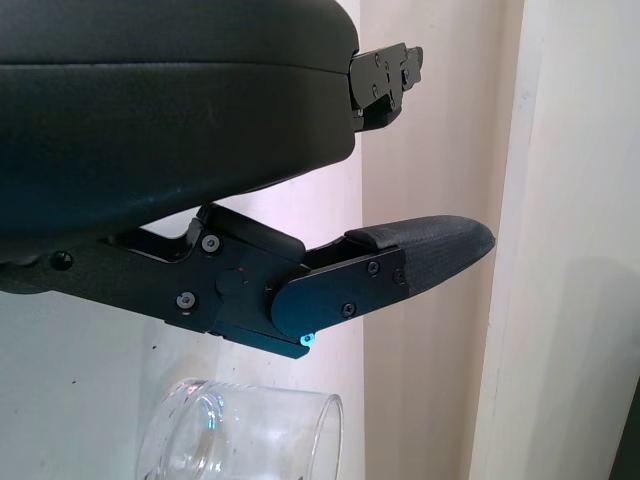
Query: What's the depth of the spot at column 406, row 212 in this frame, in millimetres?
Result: approx. 518 mm
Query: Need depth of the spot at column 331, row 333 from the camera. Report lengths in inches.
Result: approx. 15.4 in
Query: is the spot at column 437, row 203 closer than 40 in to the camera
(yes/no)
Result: yes
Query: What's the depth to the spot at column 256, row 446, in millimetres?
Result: approx. 148 mm
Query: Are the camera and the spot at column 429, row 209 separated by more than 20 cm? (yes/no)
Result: yes
